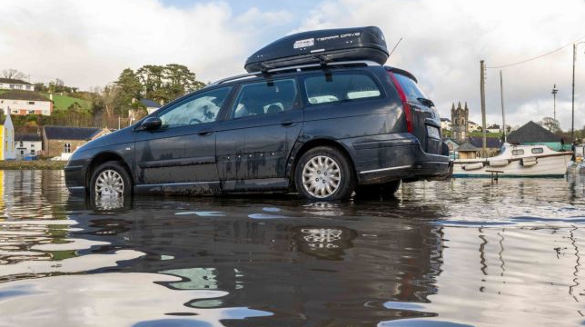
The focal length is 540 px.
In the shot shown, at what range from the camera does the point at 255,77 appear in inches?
282

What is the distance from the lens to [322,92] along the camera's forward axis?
6677mm

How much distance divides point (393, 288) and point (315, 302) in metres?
0.44

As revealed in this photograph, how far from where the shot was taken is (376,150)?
6262 millimetres

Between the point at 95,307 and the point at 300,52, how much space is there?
19.4ft

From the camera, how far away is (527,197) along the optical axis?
8.38 meters

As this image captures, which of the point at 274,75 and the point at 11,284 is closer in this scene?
the point at 11,284

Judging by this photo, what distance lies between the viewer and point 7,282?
2369 millimetres

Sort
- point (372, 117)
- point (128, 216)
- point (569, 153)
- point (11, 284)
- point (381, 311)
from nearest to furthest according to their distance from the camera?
point (381, 311), point (11, 284), point (128, 216), point (372, 117), point (569, 153)

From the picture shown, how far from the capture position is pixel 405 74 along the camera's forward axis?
275 inches

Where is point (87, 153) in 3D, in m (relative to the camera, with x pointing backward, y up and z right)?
(-7.80, 0.15, -2.98)

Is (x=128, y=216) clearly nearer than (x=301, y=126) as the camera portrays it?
Yes

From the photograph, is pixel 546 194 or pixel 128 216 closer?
pixel 128 216

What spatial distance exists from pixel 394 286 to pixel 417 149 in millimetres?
4187

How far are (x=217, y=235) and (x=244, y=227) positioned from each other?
0.46 m

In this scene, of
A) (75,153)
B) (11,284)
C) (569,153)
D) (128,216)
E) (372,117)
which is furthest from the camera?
(569,153)

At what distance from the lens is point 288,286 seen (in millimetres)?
2307

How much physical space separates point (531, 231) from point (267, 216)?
2.25m

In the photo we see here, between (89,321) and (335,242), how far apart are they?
75.9 inches

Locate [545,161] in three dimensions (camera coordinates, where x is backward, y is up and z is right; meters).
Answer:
(-23.98, 0.10, 11.26)

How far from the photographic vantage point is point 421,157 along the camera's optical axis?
6.37 m

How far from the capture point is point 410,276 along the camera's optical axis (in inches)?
100

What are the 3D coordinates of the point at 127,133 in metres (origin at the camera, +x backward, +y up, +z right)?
(-7.63, 0.42, -2.34)
